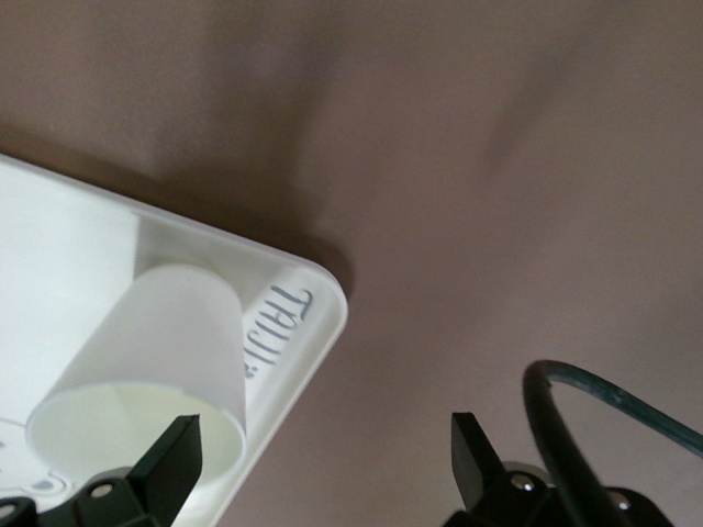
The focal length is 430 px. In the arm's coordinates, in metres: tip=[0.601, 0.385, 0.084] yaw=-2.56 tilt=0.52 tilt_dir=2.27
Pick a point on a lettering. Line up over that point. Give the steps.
Lettering: pixel (276, 328)
Where the gripper would land: (321, 290)
Offset right in the image ≈ -0.027 m
Offset up in the image ≈ -0.029 m
Image right, in the arm's axes = (cos(yaw), sin(yaw)) = (cos(-2.56), sin(-2.56)) = (-0.836, -0.549)
Image up, in the arm's axes = (-sin(yaw), cos(yaw)) = (0.549, -0.836)
Move = offset right × image right + offset up × image up = -0.027 × (-0.836, -0.549) + (-0.029) × (0.549, -0.836) = (0.007, 0.039) m
Target = tip + move = (0.601, 0.385) + (0.007, 0.039) = (0.608, 0.424) m
Distance to move = √(0.007² + 0.039²) = 0.040 m
Lined up already (within 0.02 m)? 0.040 ≥ 0.02, so no
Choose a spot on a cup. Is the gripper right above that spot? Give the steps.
Cup: pixel (148, 368)
Where the gripper would land: (321, 290)
Offset right in the image ≈ -0.058 m
Offset up in the image ≈ 0.031 m (as if seen from straight overhead; perspective puts the point's pixel below the landing spot)
Image right, in the arm's axes = (cos(yaw), sin(yaw)) = (cos(-2.56), sin(-2.56)) = (-0.836, -0.549)
Image up, in the arm's axes = (-sin(yaw), cos(yaw)) = (0.549, -0.836)
Move = offset right × image right + offset up × image up = -0.058 × (-0.836, -0.549) + 0.031 × (0.549, -0.836) = (0.066, 0.006) m
Target = tip + move = (0.601, 0.385) + (0.066, 0.006) = (0.667, 0.391) m
Distance to move = √(0.066² + 0.006²) = 0.066 m
Lined up (within 0.02 m)? 0.066 ≥ 0.02, so no
